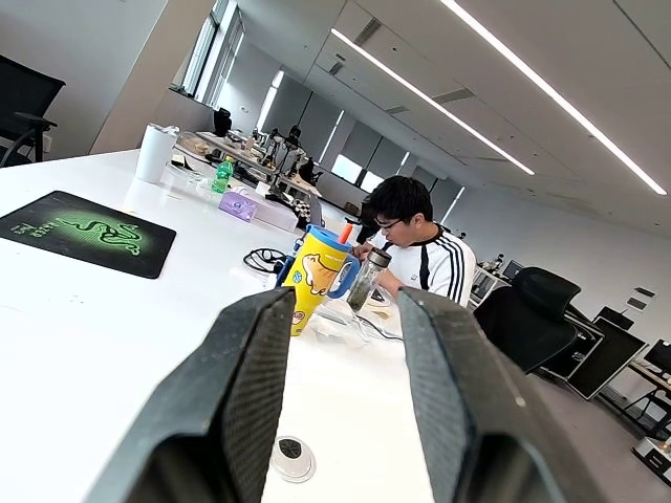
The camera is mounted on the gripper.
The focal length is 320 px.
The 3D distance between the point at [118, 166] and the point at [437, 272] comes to 1156 mm.
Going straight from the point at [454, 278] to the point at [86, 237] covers 1039 mm.
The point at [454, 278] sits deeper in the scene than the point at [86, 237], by 557 mm.
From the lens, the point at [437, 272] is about 1183 mm away.
